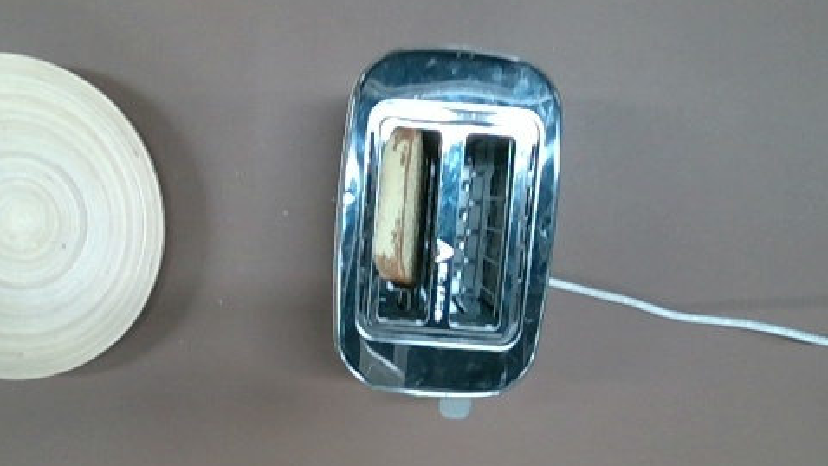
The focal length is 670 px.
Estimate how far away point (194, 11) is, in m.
0.632
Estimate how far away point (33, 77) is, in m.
0.602
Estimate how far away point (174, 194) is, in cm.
65.5
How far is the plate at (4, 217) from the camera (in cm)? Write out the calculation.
Real size: about 30.2 cm
Edges: (2, 54), (2, 378)
Apparent size = 378 - 54 = 324 px
Depth = focal length * real size / apparent size = 670 * 30.2 / 324 = 62.5 cm
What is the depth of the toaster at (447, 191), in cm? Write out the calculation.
Real size: about 24.5 cm
Edges: (432, 395), (458, 51)
Apparent size = sqrt((458 - 432)^2 + (395 - 51)^2) = 345 px
Depth = focal length * real size / apparent size = 670 * 24.5 / 345 = 47.6 cm
